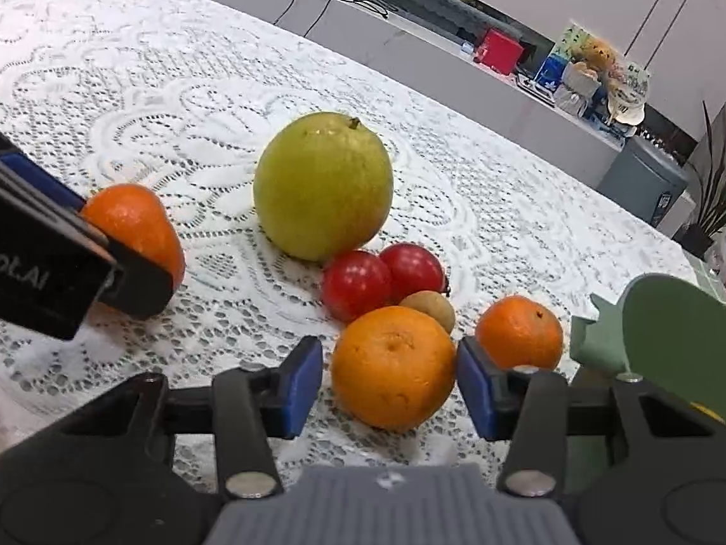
[INFO] the green fruit at column 323, row 178_width (cm): 6.2
[INFO] the orange at column 393, row 358_width (cm): 4.0
[INFO] the orange at column 393, row 358 distance from viewpoint (cm): 14.3
[INFO] measured distance the grey bin at column 644, row 181 to the green fruit at column 323, row 178 (cm): 139.0
[INFO] the green fruit at column 323, row 178 vs the grey bin farther: grey bin
